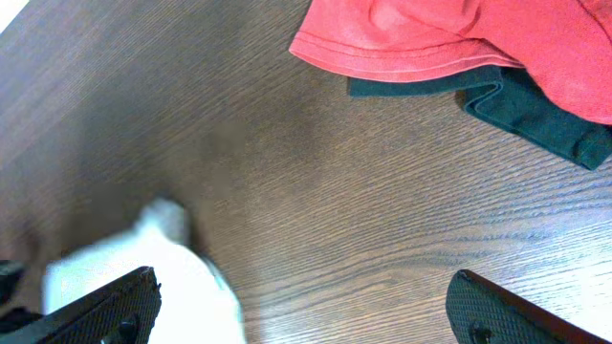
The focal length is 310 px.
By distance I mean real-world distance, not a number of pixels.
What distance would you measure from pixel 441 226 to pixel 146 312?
18.3 centimetres

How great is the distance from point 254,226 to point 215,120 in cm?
9.9

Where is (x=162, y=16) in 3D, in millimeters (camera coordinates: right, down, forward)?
(-134, -146, 292)

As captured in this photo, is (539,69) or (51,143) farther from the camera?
(51,143)

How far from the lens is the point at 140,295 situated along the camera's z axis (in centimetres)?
8.4

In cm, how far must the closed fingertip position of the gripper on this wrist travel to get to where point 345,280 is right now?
15.1

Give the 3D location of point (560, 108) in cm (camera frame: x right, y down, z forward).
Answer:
(14.8, -3.6, 17.6)

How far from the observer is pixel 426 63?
0.657 ft

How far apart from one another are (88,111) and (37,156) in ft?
0.35

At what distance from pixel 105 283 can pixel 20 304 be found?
0.17 meters

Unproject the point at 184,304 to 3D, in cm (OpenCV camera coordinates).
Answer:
(-11.4, 12.7, 29.4)

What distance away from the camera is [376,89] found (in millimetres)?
217

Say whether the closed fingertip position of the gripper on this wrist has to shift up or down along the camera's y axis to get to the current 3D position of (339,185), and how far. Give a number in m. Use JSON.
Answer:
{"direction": "up", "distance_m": 0.024}

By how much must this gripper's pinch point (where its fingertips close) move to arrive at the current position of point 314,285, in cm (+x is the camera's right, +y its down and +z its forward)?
(0.9, 5.5, 14.9)

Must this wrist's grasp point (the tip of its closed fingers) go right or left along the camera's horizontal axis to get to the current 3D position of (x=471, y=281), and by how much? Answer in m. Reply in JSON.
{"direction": "right", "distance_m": 0.046}

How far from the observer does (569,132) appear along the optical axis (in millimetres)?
175

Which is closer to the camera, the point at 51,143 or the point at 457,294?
the point at 457,294

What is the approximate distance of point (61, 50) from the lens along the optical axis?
1.145 ft

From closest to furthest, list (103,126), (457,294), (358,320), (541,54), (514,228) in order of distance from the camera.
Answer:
(457,294) → (541,54) → (514,228) → (358,320) → (103,126)

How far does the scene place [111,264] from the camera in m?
0.33

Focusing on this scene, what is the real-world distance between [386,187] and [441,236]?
0.05 m

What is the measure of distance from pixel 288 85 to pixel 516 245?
0.632 feet

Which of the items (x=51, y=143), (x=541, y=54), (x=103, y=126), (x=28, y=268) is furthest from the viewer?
(x=28, y=268)

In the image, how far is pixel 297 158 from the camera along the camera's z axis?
245 millimetres

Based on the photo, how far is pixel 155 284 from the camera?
3.66 inches

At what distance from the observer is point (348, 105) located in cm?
22.9

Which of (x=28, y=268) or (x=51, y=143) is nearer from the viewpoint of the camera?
(x=51, y=143)
